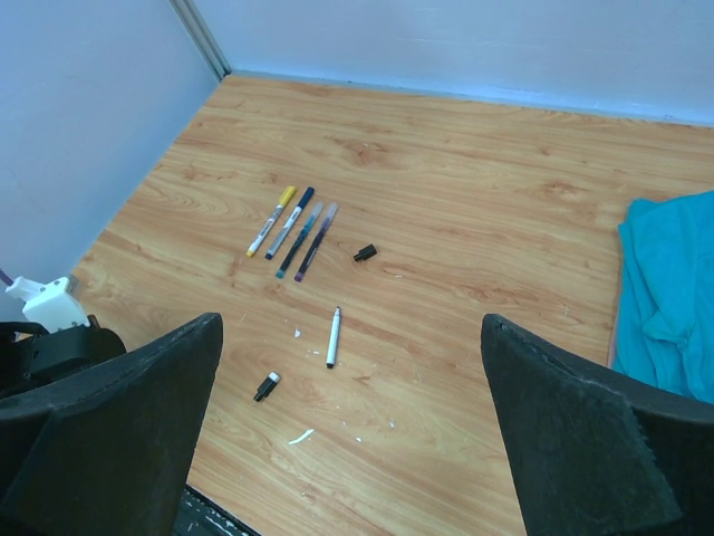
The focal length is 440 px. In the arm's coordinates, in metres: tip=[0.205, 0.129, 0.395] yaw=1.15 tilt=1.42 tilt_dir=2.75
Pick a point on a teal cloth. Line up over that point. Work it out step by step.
Teal cloth: pixel (665, 324)
Going straight down, the gripper lands at: (433, 465)
Offset right in the image ≈ 0.253 m
Offset up in the image ≈ 0.118 m
Image right, in the arm's axes = (cos(yaw), sin(yaw)) = (cos(1.15), sin(1.15)) = (0.408, 0.913)
Image up, in the arm's axes = (-sin(yaw), cos(yaw)) = (-0.913, 0.408)
Move = offset right × image right + offset up × image up = 0.253 × (0.408, 0.913) + 0.118 × (-0.913, 0.408) = (-0.005, 0.279) m
Target = tip + move = (0.205, 0.129) + (-0.005, 0.279) = (0.200, 0.408) m
Length of the move = √((-0.005)² + 0.279²) = 0.279 m
Already lined up (within 0.02 m)? 0.279 ≥ 0.02, so no
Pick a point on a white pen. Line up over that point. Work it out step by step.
White pen: pixel (336, 318)
Going straight down, the gripper lands at: (433, 465)
Offset right in the image ≈ -0.112 m
Offset up in the image ≈ 0.184 m
Image right, in the arm's axes = (cos(yaw), sin(yaw)) = (cos(1.15), sin(1.15)) = (0.408, 0.913)
Image up, in the arm's axes = (-sin(yaw), cos(yaw)) = (-0.913, 0.408)
Move = offset right × image right + offset up × image up = -0.112 × (0.408, 0.913) + 0.184 × (-0.913, 0.408) = (-0.214, -0.027) m
Target = tip + move = (0.205, 0.129) + (-0.214, -0.027) = (-0.009, 0.102) m
Length of the move = √((-0.214)² + (-0.027)²) = 0.216 m
Already lined up (within 0.02 m)? 0.216 ≥ 0.02, so no
